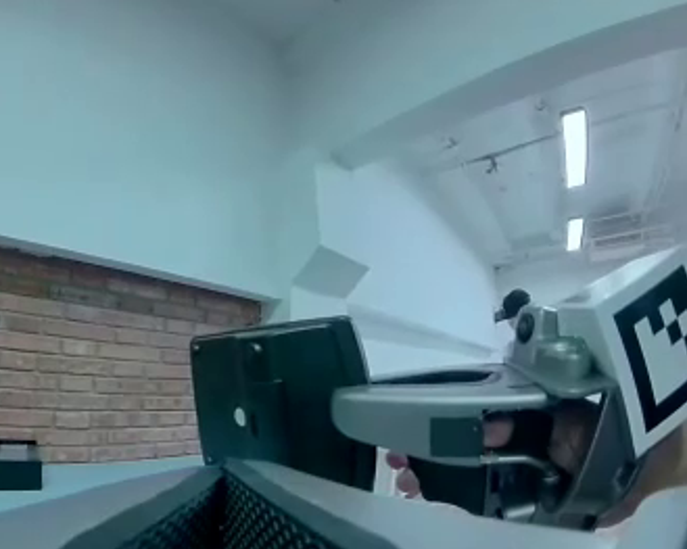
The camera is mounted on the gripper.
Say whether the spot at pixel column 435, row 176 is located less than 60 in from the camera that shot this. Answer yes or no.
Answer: No.
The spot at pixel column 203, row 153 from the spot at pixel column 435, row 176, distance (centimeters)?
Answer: Somewhere around 275.4 cm.
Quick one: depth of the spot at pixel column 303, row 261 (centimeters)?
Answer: Around 128.2 cm.
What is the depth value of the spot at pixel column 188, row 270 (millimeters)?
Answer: Estimated at 964 mm.
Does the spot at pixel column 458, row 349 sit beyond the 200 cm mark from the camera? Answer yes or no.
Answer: Yes.
